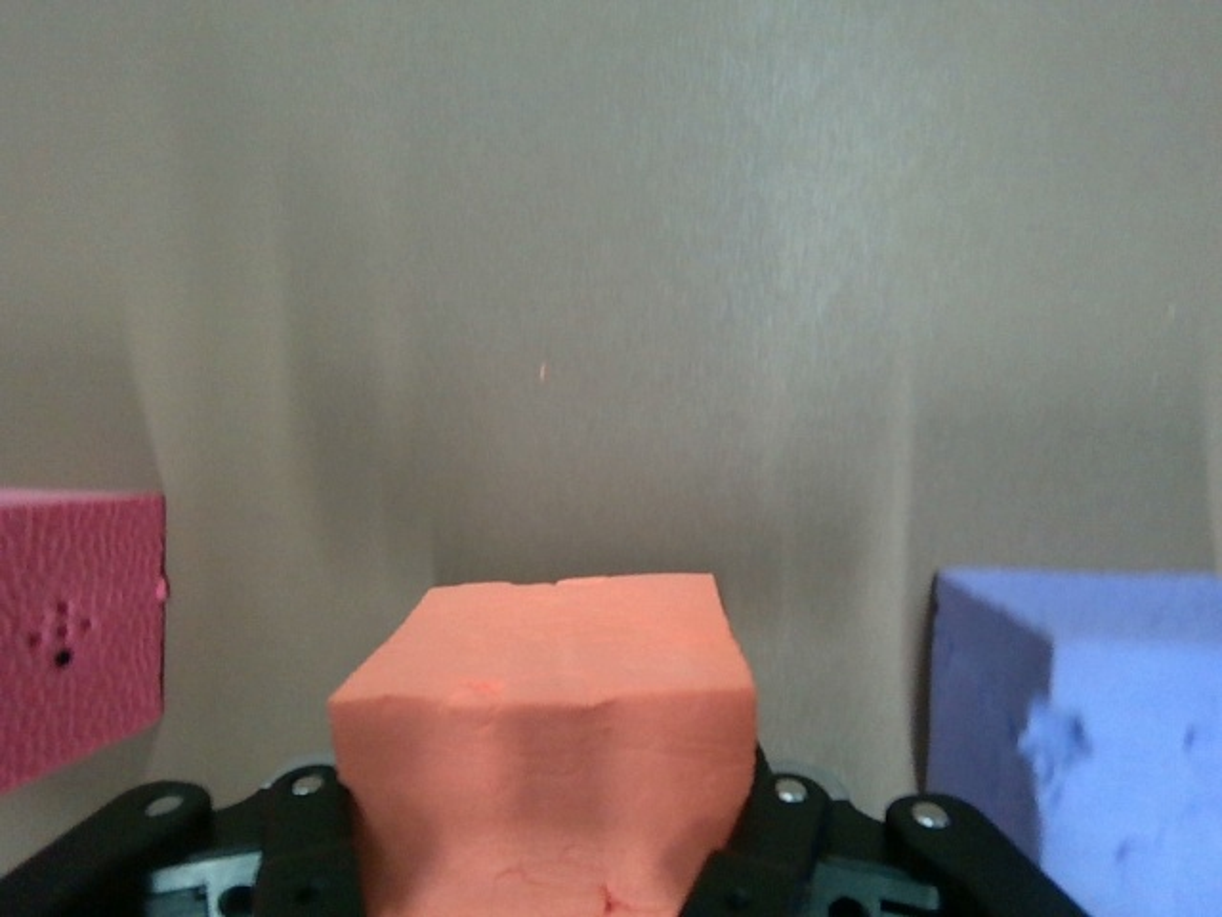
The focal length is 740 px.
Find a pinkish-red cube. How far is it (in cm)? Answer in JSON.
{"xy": [67, 631], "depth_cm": 16.5}
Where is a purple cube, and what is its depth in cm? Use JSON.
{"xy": [1079, 726], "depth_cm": 11.0}
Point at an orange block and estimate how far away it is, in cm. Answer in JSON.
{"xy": [545, 746], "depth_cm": 10.8}
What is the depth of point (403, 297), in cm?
18.2
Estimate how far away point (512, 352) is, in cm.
17.8
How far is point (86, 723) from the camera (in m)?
0.17
